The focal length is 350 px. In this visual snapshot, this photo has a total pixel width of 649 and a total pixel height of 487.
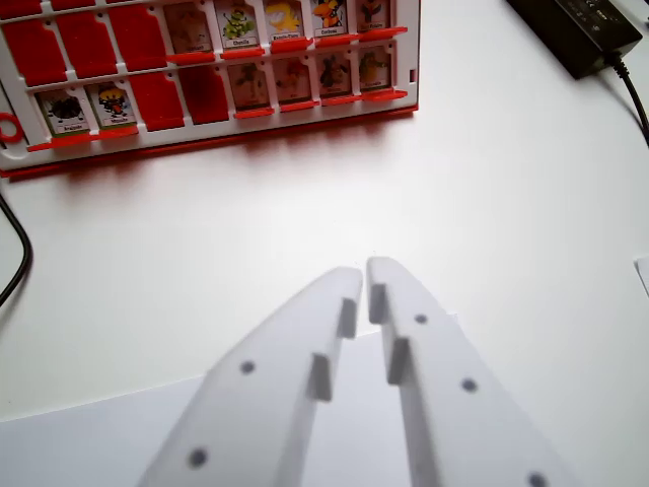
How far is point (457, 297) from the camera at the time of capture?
0.236 metres

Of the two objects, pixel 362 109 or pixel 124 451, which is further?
pixel 362 109

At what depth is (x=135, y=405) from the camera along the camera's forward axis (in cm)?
20.3

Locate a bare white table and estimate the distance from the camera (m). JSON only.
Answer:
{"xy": [477, 193], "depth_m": 0.265}

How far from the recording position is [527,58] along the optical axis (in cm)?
31.7

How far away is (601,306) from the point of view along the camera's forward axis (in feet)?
0.777

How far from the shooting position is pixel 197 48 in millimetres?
237

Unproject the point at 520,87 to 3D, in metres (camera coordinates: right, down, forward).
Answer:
(0.166, -0.126, 0.304)

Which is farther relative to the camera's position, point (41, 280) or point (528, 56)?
point (528, 56)

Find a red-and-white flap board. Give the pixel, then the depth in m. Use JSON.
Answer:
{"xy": [203, 133], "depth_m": 0.258}

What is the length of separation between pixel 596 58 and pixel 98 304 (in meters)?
0.415

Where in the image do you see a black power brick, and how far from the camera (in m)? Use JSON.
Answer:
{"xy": [588, 30], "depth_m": 0.286}

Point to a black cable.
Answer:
(27, 250)

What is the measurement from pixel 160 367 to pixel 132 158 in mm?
151

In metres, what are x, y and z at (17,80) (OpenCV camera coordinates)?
(-0.197, -0.097, 0.219)

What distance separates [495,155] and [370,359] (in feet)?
0.607

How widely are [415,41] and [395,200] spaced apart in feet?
0.379

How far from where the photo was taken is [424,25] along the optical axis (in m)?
0.325

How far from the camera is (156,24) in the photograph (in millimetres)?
224

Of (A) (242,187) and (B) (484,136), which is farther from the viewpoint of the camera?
(B) (484,136)

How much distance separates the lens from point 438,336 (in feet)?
0.238
